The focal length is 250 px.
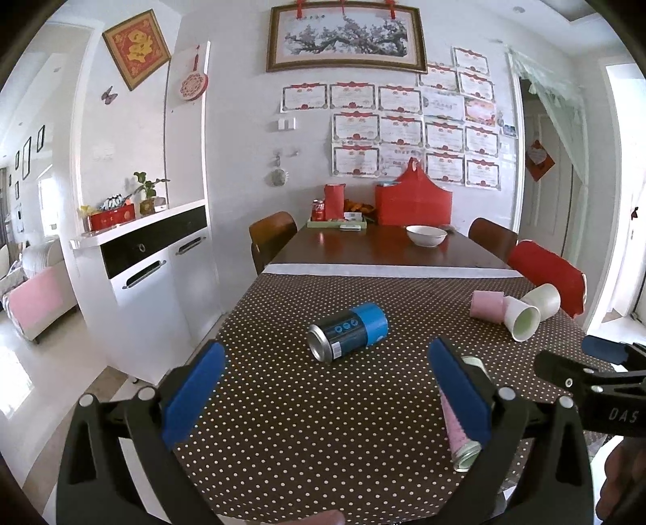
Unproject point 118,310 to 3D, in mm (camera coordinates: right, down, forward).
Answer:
(-891, 173, 784)

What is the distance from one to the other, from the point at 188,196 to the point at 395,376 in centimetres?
169.9

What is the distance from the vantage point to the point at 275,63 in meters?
1.126

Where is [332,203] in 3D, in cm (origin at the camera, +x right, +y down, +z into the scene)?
(4.4, -36.0, 131.5)

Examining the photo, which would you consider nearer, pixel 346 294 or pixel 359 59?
pixel 346 294

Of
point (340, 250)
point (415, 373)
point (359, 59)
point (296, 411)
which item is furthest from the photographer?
point (359, 59)

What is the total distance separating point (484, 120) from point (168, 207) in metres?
2.265

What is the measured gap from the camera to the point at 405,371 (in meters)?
0.341

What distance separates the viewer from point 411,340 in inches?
16.00

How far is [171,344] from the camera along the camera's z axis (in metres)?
1.171

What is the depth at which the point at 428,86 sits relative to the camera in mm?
1117

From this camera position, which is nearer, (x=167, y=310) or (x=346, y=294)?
(x=346, y=294)

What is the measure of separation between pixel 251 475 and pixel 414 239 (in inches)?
36.71

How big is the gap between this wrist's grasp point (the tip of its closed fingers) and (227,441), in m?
0.225

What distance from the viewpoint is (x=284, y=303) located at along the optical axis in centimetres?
53.9

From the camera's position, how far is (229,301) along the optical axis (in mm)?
1798

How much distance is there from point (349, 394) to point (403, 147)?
4.617 feet

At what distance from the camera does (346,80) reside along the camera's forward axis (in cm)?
116.5

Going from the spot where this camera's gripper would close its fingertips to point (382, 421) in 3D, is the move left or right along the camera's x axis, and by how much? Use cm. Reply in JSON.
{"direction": "right", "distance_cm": 7.2}

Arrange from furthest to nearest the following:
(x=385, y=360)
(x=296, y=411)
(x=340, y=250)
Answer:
(x=340, y=250)
(x=385, y=360)
(x=296, y=411)

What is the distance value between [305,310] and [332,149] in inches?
45.47

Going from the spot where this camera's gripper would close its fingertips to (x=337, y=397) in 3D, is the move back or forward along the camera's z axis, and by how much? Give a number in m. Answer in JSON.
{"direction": "forward", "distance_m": 0.172}

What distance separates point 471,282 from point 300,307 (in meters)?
0.474

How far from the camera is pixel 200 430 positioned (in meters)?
0.233

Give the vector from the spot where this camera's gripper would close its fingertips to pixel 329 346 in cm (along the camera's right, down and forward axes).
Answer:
(0.7, 7.1, 20.1)

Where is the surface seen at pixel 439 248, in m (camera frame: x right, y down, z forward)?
(0.457, -0.086, 0.911)
